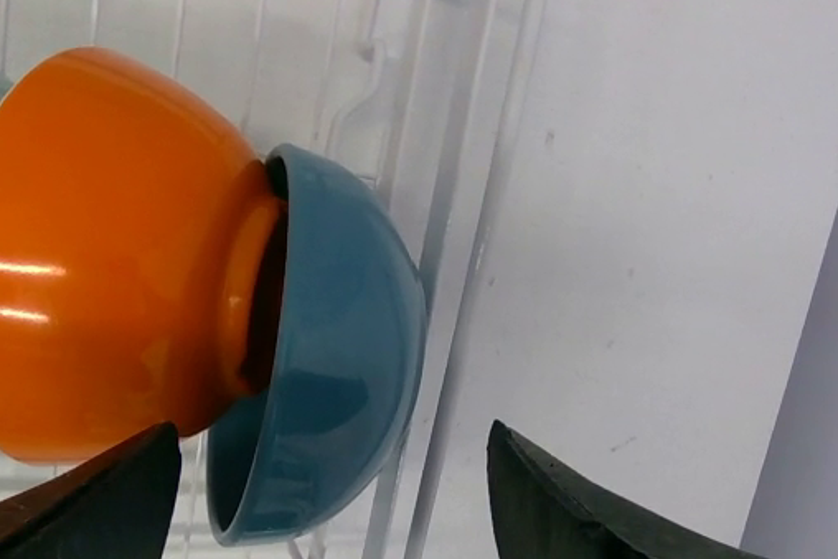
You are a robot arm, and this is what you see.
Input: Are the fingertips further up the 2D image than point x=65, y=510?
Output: yes
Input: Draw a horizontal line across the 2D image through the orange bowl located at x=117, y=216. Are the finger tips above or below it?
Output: below
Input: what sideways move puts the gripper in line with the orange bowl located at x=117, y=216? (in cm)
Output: 5 cm to the left
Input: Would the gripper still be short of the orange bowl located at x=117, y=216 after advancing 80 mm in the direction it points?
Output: no
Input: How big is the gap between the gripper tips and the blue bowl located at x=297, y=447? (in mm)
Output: 8 mm
